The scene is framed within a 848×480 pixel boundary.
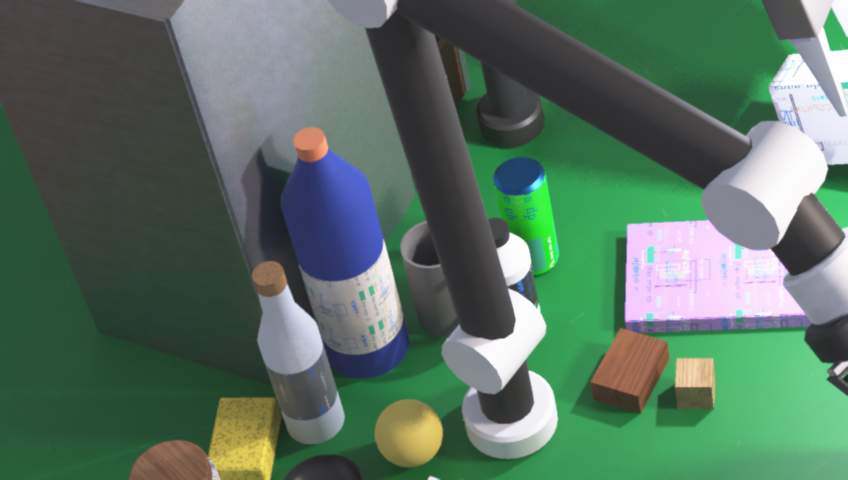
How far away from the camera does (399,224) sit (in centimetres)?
242.2

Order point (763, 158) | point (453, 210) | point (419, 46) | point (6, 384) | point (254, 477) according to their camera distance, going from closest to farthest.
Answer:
point (763, 158)
point (419, 46)
point (453, 210)
point (254, 477)
point (6, 384)

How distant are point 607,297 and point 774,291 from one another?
174mm

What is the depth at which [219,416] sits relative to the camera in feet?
7.326

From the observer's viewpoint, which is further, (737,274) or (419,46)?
(737,274)

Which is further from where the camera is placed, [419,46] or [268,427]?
[268,427]

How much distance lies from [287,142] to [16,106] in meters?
0.261

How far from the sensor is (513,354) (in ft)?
6.856

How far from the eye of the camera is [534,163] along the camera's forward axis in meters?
2.265

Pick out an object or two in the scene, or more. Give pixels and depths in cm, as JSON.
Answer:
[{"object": "block", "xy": [630, 370], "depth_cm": 220.1}, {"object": "bottle", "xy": [343, 260], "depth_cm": 215.1}]

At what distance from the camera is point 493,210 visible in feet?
7.920

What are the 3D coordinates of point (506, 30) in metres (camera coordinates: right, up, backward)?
(0.065, 0.165, -1.752)

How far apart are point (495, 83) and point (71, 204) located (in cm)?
49.5

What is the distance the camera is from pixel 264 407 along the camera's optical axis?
7.321 feet

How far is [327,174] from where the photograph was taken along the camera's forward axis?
2.099m

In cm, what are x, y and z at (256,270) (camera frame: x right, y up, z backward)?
(-15.8, -2.9, -209.5)

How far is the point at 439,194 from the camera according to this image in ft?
6.380

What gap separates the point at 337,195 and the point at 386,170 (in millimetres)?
263
